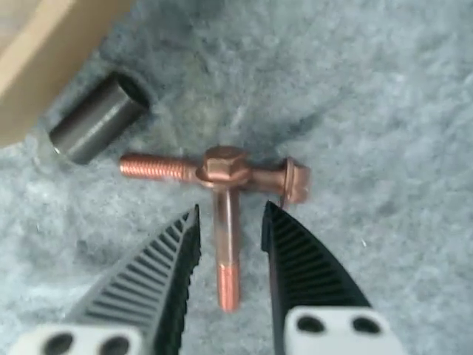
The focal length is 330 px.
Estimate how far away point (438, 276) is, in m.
0.144
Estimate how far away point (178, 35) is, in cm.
12.5
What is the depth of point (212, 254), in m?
0.144
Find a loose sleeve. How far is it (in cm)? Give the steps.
Pixel: (97, 126)
Edge pixels: (58, 152), (138, 84)
Apparent span = √((138 - 58)² + (152 - 84)²) = 105 px
Real span ≈ 3.9 cm
Depth = focal length · real span / apparent span = 330 · 3.9 / 105 = 12.3 cm
